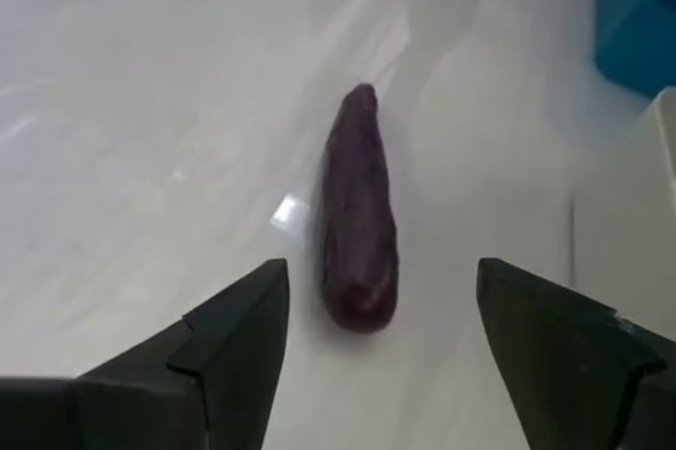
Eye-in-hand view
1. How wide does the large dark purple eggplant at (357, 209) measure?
Somewhere near 3.2 cm.
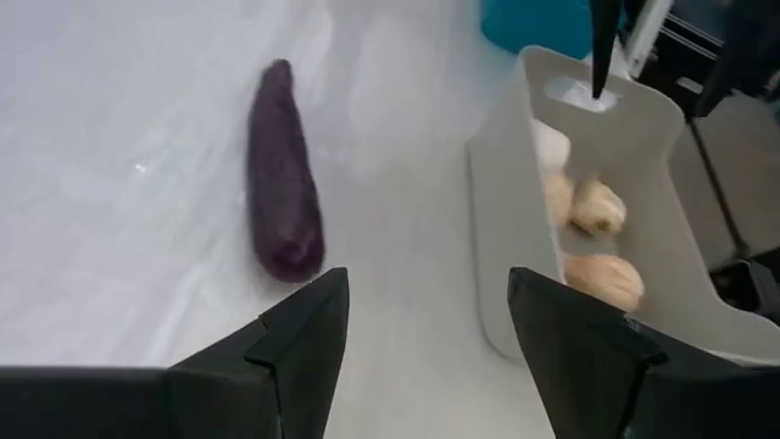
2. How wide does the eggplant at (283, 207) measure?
Somewhere near 3.1 cm.
